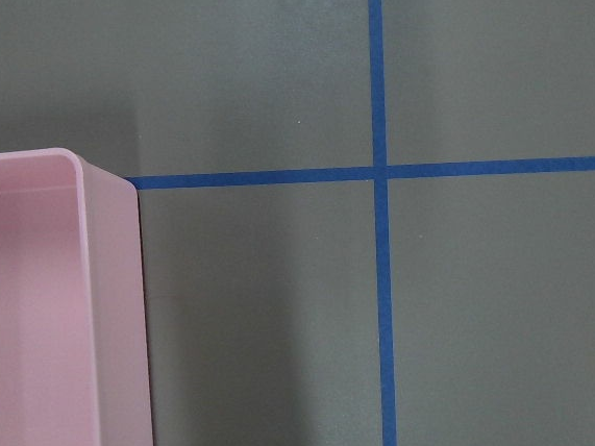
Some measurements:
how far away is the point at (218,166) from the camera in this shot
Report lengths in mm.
373 mm
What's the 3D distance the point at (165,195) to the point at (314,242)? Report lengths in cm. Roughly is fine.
12 cm
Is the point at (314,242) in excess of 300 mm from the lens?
Yes
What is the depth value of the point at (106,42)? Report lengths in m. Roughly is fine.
0.38 m
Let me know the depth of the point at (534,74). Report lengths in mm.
356 mm
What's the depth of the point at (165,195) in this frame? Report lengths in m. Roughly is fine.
0.38 m
